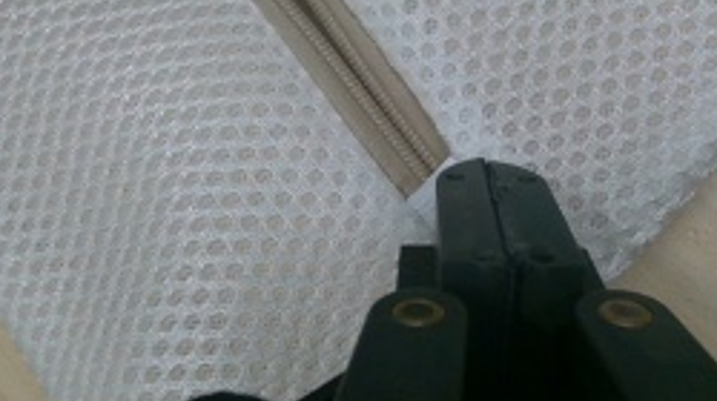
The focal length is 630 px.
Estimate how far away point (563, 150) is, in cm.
10.1
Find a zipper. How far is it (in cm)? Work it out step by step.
Position in the image: (336, 52)
Edge pixels: (288, 41), (343, 0)
Size in pixels = √((343 − 288)² + (41 − 0)²) = 69 px
Actual size ≈ 1.3 cm
Distance = focal length × actual size ÷ size in pixels = 630 × 1.3 ÷ 69 = 11.9 cm
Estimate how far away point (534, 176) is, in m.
0.090
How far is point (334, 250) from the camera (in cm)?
11.0
